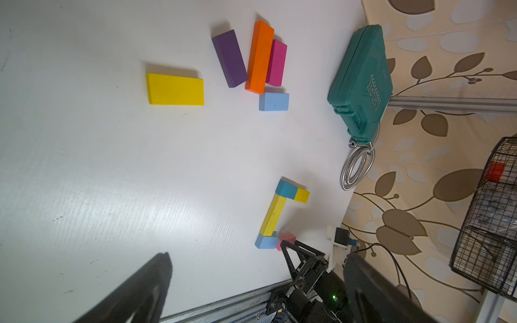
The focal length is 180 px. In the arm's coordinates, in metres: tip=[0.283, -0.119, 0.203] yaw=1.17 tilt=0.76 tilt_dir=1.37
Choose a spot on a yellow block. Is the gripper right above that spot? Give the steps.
Yellow block: pixel (169, 90)
Where the gripper would land: (156, 166)
Offset right in the picture ≈ 0.024 m
Offset up in the picture ≈ 0.083 m
Picture right, in the arm's axes = (cos(yaw), sin(yaw)) = (cos(1.17), sin(1.17)) = (0.390, 0.921)
Picture up, in the arm's axes = (-sin(yaw), cos(yaw)) = (-0.921, 0.390)
Move = offset right × picture right + offset up × picture up = 0.024 × (0.390, 0.921) + 0.083 × (-0.921, 0.390) = (-0.067, 0.054) m
Target = tip + move = (0.283, -0.119) + (-0.067, 0.054) = (0.216, -0.065) m
Distance to move = √((-0.067)² + 0.054²) = 0.086 m
Lined up (within 0.02 m)? 0.086 ≥ 0.02, so no
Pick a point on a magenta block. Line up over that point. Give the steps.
Magenta block: pixel (279, 48)
Where the gripper would land: (156, 166)
Offset right in the picture ≈ 0.193 m
Offset up in the picture ≈ 0.141 m
Picture right, in the arm's axes = (cos(yaw), sin(yaw)) = (cos(1.17), sin(1.17)) = (0.390, 0.921)
Picture up, in the arm's axes = (-sin(yaw), cos(yaw)) = (-0.921, 0.390)
Move = offset right × picture right + offset up × picture up = 0.193 × (0.390, 0.921) + 0.141 × (-0.921, 0.390) = (-0.055, 0.233) m
Target = tip + move = (0.283, -0.119) + (-0.055, 0.233) = (0.228, 0.114) m
Distance to move = √((-0.055)² + 0.233²) = 0.239 m
Lined up before the move (within 0.02 m)? 0.239 ≥ 0.02, so no
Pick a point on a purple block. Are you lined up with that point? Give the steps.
Purple block: pixel (225, 42)
Where the gripper would land: (156, 166)
Offset right in the picture ≈ 0.099 m
Offset up in the picture ≈ 0.136 m
Picture right, in the arm's axes = (cos(yaw), sin(yaw)) = (cos(1.17), sin(1.17)) = (0.390, 0.921)
Picture up, in the arm's axes = (-sin(yaw), cos(yaw)) = (-0.921, 0.390)
Move = offset right × picture right + offset up × picture up = 0.099 × (0.390, 0.921) + 0.136 × (-0.921, 0.390) = (-0.087, 0.144) m
Target = tip + move = (0.283, -0.119) + (-0.087, 0.144) = (0.196, 0.025) m
Distance to move = √((-0.087)² + 0.144²) = 0.168 m
Lined up (within 0.02 m)? 0.168 ≥ 0.02, so no
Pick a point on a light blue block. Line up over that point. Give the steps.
Light blue block: pixel (271, 101)
Where the gripper would land: (156, 166)
Offset right in the picture ≈ 0.182 m
Offset up in the picture ≈ 0.066 m
Picture right, in the arm's axes = (cos(yaw), sin(yaw)) = (cos(1.17), sin(1.17)) = (0.390, 0.921)
Picture up, in the arm's axes = (-sin(yaw), cos(yaw)) = (-0.921, 0.390)
Move = offset right × picture right + offset up × picture up = 0.182 × (0.390, 0.921) + 0.066 × (-0.921, 0.390) = (0.010, 0.193) m
Target = tip + move = (0.283, -0.119) + (0.010, 0.193) = (0.293, 0.074) m
Distance to move = √(0.010² + 0.193²) = 0.193 m
Lined up before the move (within 0.02 m)? 0.193 ≥ 0.02, so no
